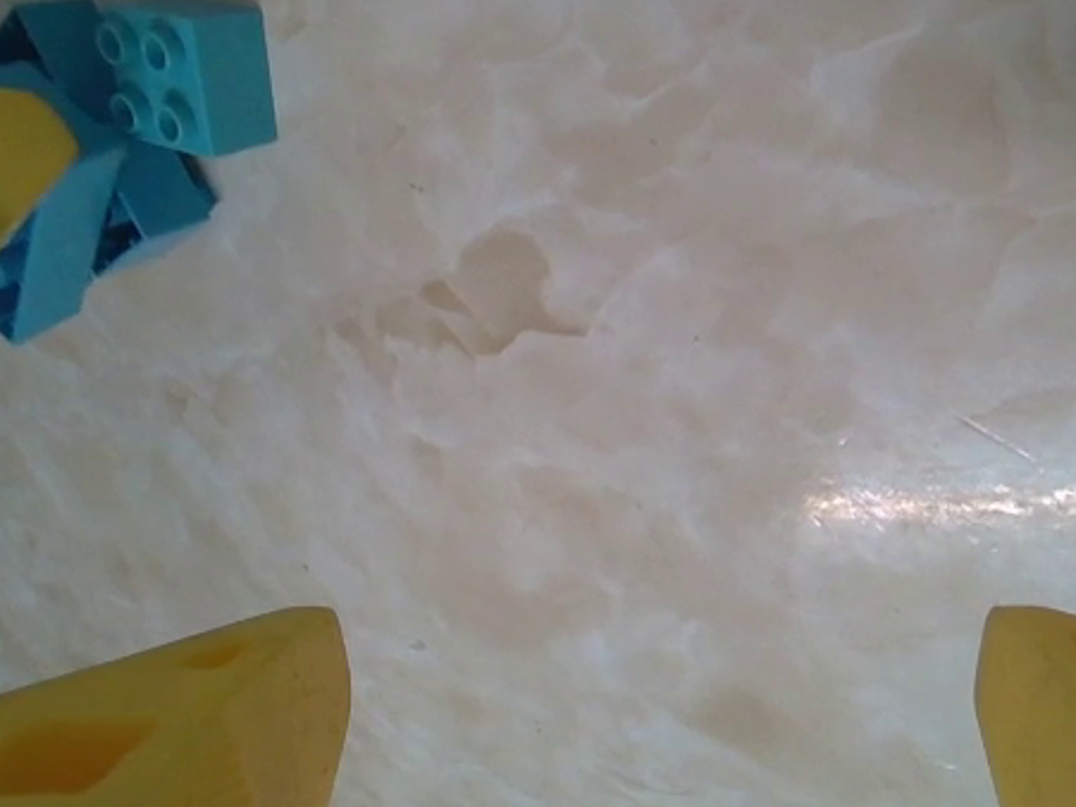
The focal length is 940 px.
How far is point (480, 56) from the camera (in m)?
0.19
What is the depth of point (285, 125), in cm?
22.6
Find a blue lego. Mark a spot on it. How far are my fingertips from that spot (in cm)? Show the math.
Where the fingertips would meet: at (662, 654), depth ≈ 9.3 cm
Blue lego: at (187, 60), depth ≈ 20.6 cm
Ahead = object depth − fingertip depth = 20.6 − 9.3 = 11.3 cm
Right of the fingertips ≈ -10.4 cm
Down from the fingertips ≈ -8.8 cm
Total distance = √(ahead² + right² + down²) = √(11.3² + (-10.4)² + (-8.8)²) = 17.7 cm
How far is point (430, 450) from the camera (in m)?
0.24
